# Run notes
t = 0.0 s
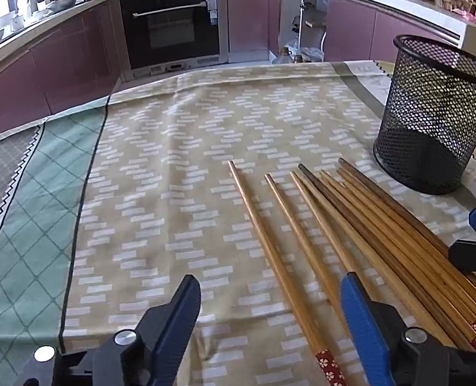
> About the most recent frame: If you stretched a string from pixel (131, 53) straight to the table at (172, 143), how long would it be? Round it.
230 cm
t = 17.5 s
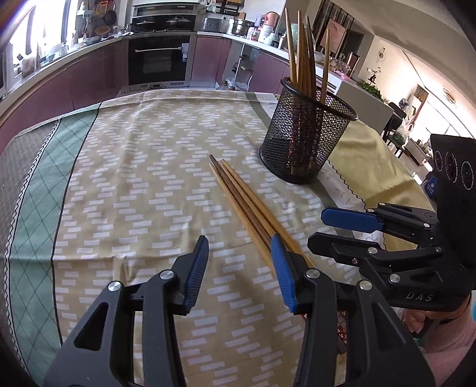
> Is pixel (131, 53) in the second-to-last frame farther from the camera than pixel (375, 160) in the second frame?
yep
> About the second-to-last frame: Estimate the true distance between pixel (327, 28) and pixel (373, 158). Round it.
133 cm
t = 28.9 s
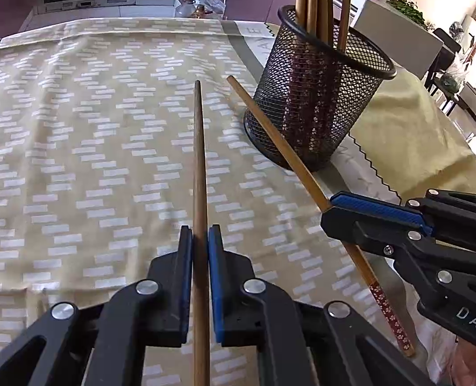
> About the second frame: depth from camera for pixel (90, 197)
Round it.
13 cm
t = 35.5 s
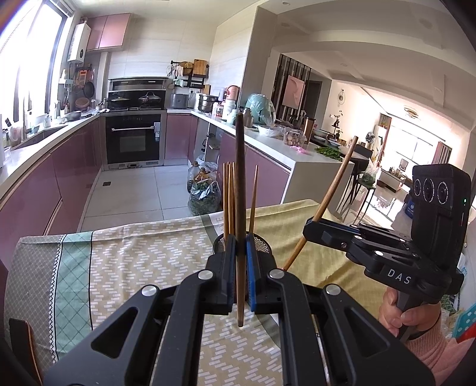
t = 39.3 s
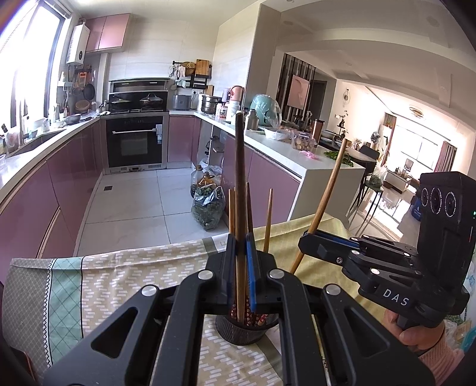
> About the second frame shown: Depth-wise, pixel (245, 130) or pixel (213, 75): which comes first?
pixel (245, 130)
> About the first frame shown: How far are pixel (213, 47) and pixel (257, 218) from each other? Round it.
239 cm
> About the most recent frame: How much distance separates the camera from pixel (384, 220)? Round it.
259 cm
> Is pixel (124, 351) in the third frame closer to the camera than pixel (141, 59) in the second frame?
yep
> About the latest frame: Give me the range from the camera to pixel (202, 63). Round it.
223 cm
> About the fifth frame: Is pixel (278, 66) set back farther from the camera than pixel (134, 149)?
yep
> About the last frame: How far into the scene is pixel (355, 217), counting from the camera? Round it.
240 cm
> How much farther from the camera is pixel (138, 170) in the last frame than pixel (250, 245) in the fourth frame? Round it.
205 cm
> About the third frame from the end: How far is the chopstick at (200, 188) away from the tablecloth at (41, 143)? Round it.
12 cm
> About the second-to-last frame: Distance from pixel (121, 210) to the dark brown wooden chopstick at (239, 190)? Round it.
172 cm
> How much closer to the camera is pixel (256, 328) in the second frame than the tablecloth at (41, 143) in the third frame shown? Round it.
5 cm
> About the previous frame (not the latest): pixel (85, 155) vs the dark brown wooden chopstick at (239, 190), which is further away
pixel (85, 155)
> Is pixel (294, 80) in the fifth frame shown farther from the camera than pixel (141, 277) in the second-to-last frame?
yep
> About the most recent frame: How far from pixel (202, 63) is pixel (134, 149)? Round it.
162 cm
